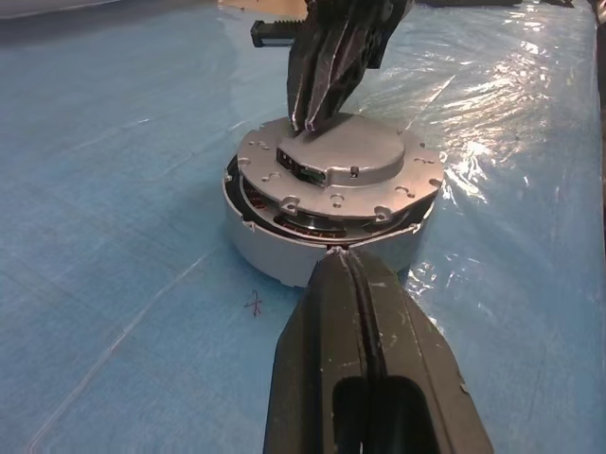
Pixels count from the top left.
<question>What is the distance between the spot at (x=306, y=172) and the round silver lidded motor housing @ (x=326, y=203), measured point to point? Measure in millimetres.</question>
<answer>They're about 17 mm apart.</answer>
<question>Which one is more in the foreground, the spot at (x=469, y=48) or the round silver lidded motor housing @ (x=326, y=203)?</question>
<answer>That would be the round silver lidded motor housing @ (x=326, y=203).</answer>
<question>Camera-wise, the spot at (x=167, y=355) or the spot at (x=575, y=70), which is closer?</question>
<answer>Should be the spot at (x=167, y=355).</answer>
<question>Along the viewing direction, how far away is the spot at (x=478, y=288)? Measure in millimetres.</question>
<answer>The depth is 167 mm.</answer>
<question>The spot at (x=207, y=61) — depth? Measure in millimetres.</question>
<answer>The spot at (x=207, y=61) sits about 403 mm away.</answer>
